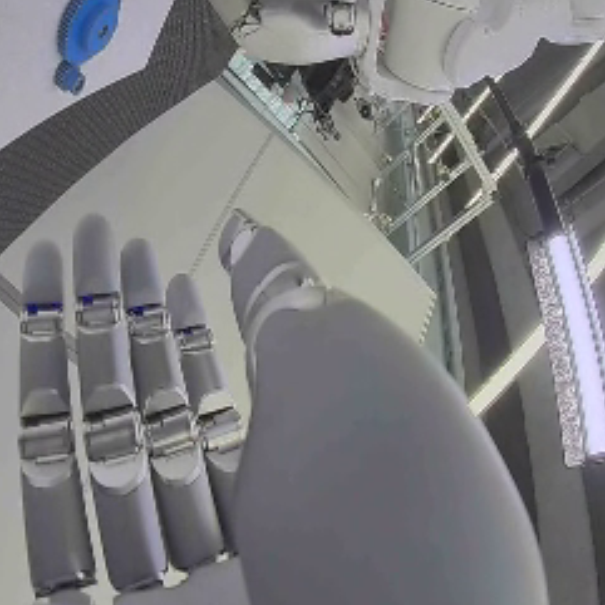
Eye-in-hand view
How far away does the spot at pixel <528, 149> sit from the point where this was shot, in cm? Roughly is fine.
About 67 centimetres.

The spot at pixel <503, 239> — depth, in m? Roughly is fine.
About 2.87 metres.

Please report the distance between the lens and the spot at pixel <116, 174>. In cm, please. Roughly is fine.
About 121 centimetres.

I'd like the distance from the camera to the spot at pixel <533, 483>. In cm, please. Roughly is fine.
About 207 centimetres.

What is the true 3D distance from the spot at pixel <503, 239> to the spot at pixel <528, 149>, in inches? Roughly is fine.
About 102 inches.

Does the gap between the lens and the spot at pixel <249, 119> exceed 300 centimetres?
No.

